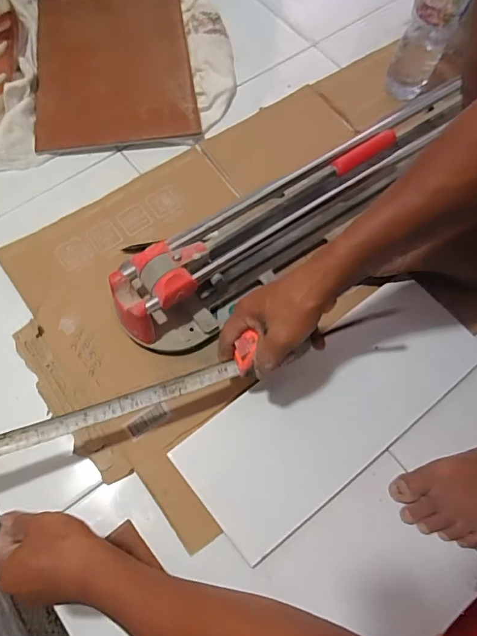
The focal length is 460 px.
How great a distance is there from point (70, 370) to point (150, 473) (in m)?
0.16

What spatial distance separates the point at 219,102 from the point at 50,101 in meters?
0.27

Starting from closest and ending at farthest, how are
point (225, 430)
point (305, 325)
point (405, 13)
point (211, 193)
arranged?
point (305, 325) → point (225, 430) → point (211, 193) → point (405, 13)

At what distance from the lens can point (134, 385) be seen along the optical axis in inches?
21.89

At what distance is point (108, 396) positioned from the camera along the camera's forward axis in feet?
1.78

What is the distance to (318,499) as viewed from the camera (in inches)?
20.53

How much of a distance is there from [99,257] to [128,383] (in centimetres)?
19.1

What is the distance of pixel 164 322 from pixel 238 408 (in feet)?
0.47

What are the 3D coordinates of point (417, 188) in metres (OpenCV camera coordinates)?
(0.148, -0.106, 0.414)

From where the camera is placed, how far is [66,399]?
1.747 ft

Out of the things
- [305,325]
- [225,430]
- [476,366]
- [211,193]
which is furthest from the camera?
[211,193]

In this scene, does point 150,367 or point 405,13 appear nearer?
point 150,367

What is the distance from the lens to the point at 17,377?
550mm

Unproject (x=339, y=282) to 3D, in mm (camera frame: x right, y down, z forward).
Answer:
(90, -29, 436)

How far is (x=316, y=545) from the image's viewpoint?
0.50m

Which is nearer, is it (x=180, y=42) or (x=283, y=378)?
(x=283, y=378)

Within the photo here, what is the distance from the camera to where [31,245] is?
24.45 inches

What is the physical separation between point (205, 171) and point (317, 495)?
0.48 meters

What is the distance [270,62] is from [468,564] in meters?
0.96

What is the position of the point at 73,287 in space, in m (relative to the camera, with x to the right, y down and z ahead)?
(-0.227, -0.039, 0.609)

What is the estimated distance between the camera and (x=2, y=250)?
602 millimetres

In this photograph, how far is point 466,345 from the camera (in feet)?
2.05

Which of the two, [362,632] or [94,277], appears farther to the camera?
[94,277]
